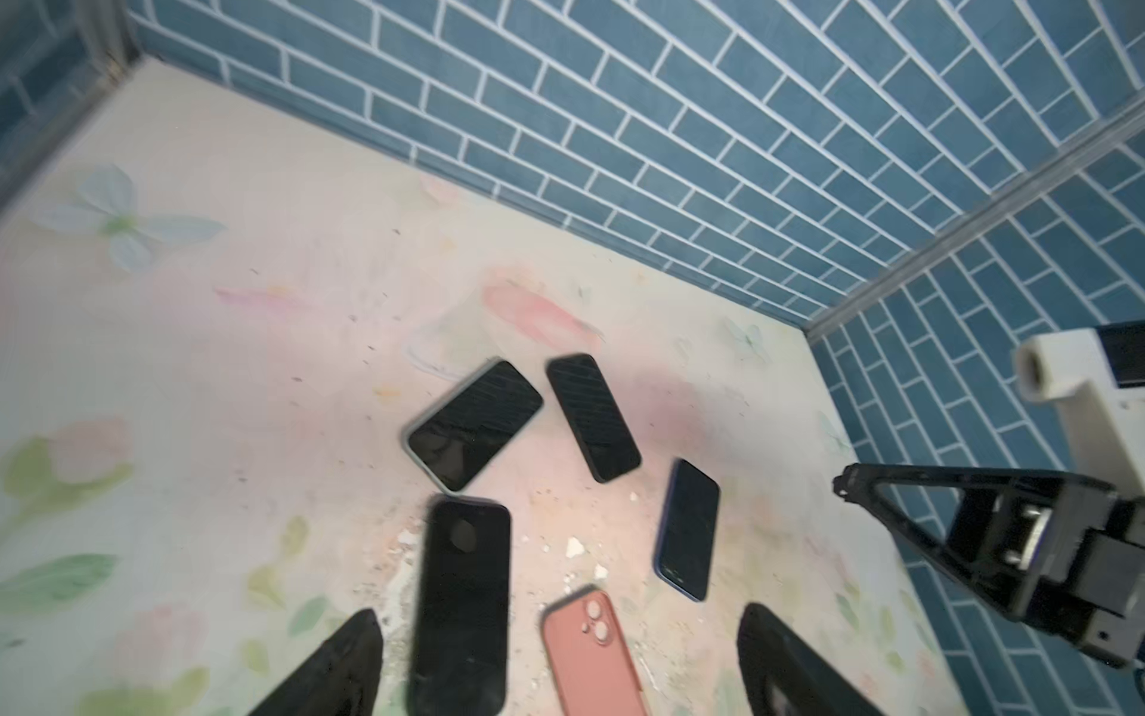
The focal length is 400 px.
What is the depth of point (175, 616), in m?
0.25
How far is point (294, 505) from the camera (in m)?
0.31
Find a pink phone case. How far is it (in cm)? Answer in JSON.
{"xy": [594, 672], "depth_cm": 35.2}
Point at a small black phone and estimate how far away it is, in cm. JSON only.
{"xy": [686, 540], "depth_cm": 45.9}
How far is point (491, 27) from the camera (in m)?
0.46
